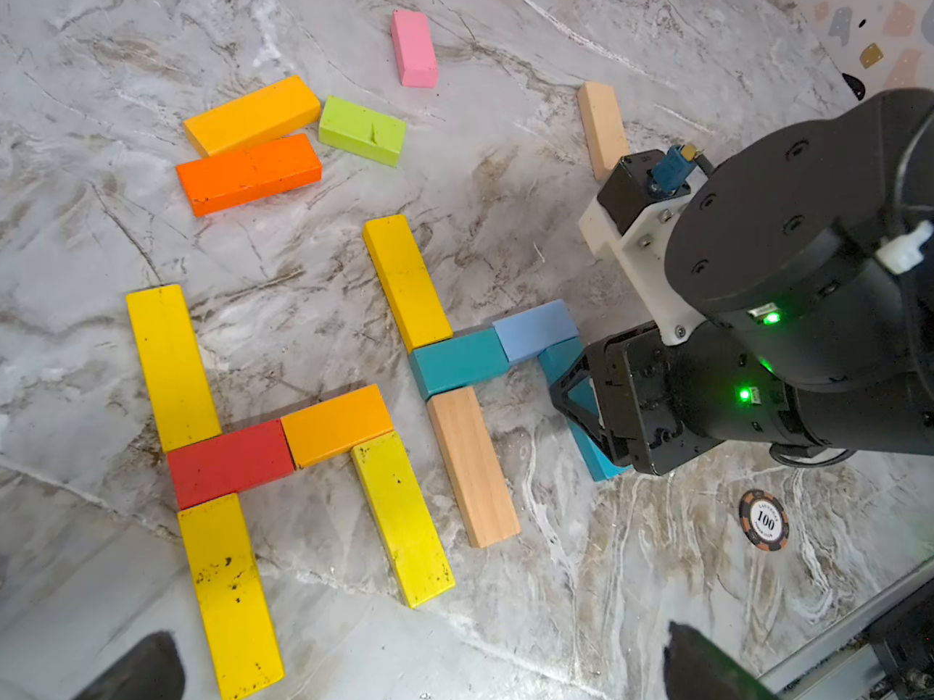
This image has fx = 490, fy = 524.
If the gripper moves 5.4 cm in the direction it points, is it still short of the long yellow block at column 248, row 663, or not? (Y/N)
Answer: Y
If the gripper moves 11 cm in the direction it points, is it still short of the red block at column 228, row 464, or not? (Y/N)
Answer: Y
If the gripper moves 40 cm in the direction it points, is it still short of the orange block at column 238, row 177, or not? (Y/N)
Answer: N
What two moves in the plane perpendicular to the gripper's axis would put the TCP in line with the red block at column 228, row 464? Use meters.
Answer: It's 0.103 m left and 0.069 m down in the gripper's frame.
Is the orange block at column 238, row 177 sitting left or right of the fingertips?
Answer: left
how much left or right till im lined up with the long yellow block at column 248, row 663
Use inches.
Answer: About 3.3 in left, I think.
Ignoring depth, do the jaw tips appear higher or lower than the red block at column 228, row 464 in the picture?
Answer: The jaw tips are lower in the picture.
